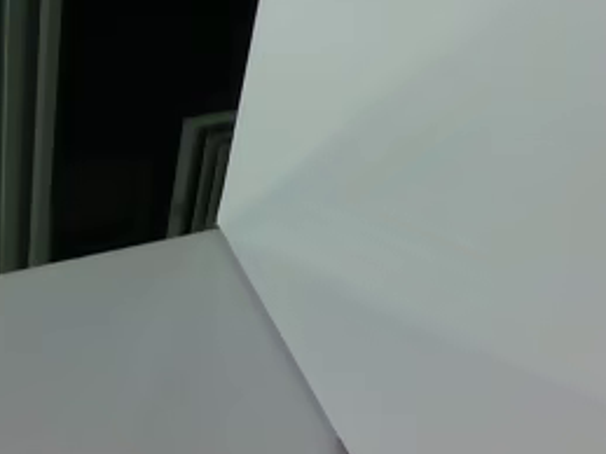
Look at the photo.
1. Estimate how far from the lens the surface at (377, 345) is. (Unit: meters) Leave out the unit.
0.745
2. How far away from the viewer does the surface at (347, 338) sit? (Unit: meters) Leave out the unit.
0.773
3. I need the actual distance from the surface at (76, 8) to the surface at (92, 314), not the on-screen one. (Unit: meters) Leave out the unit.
0.913
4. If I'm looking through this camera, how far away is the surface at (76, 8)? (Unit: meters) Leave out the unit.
1.662
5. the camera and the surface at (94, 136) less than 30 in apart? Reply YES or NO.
NO
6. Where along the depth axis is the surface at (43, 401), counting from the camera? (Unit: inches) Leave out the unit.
29.9
